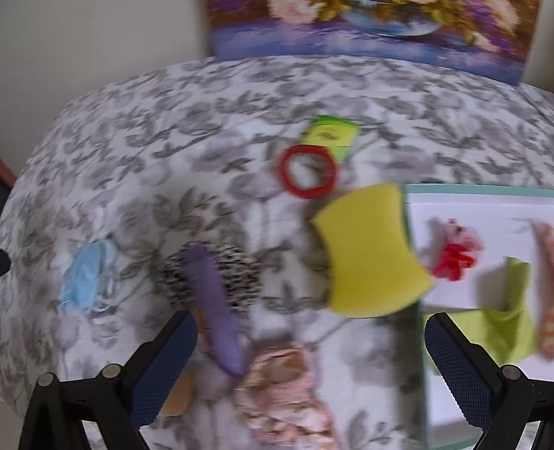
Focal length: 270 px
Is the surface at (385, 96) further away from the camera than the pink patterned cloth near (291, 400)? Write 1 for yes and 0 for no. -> 1
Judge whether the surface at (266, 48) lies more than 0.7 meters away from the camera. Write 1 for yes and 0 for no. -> 0
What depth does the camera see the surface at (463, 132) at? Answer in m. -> Estimated at 0.285 meters.
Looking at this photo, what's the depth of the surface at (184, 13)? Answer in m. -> Somewhere near 0.406 meters.
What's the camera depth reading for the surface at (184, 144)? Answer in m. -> 0.342 meters.
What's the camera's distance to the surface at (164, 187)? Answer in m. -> 0.310 meters.
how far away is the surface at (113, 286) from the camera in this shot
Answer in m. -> 0.259 meters or so.
